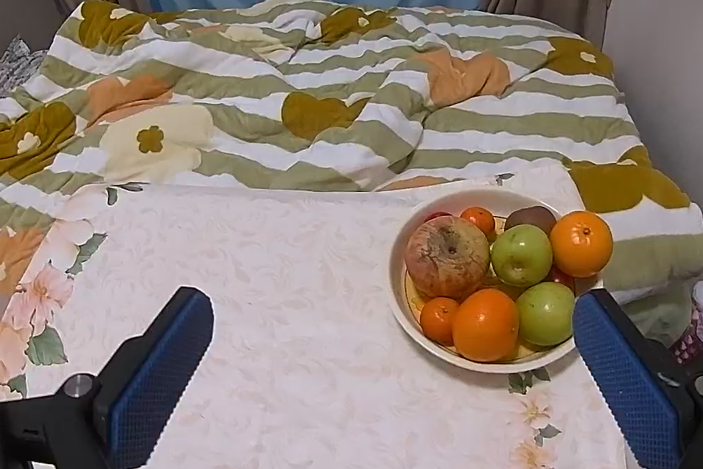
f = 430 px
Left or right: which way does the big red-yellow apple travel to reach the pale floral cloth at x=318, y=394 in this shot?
left

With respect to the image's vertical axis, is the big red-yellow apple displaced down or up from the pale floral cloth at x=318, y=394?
up

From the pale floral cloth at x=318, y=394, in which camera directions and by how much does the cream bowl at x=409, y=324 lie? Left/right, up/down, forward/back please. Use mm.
right 74 mm, then up 60 mm, then forward 14 mm

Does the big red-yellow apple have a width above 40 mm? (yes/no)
yes

